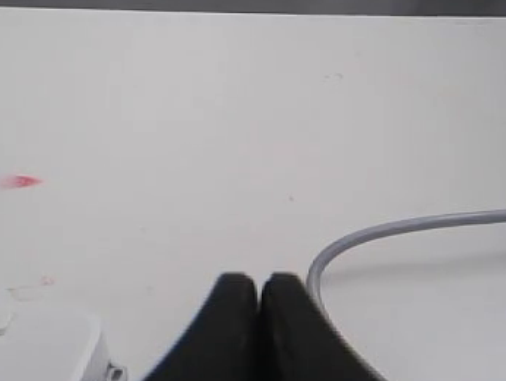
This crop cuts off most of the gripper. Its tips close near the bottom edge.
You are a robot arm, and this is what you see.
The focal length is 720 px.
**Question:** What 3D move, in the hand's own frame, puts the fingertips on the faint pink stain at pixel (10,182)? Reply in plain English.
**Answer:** In the end effector's own frame, reaching the faint pink stain at pixel (10,182) takes a move of 5.9 inches left, 4.1 inches down and 13.1 inches forward.

